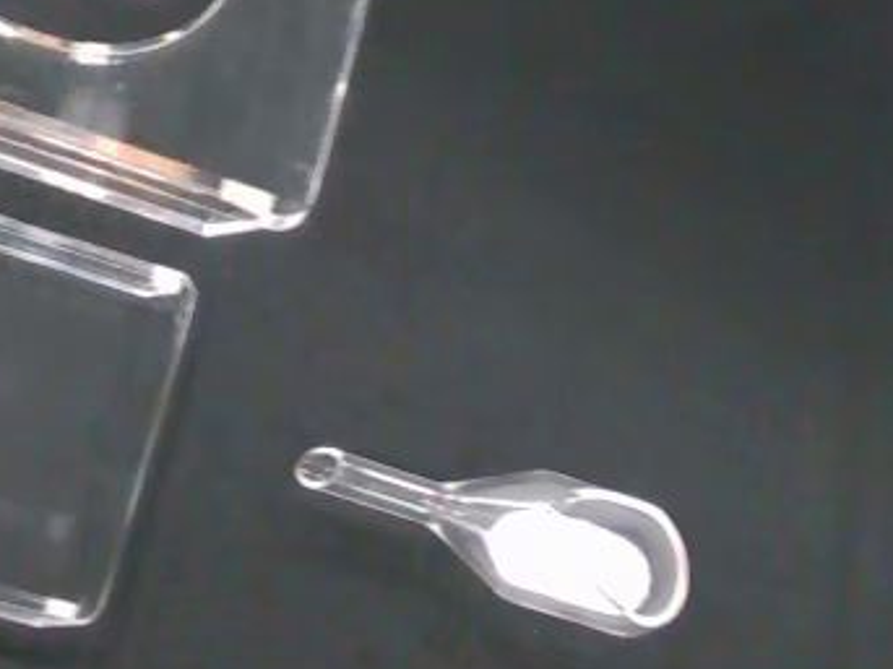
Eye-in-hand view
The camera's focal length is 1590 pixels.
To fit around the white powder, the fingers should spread 23 millimeters.
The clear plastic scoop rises 17 millimeters from the tabletop.
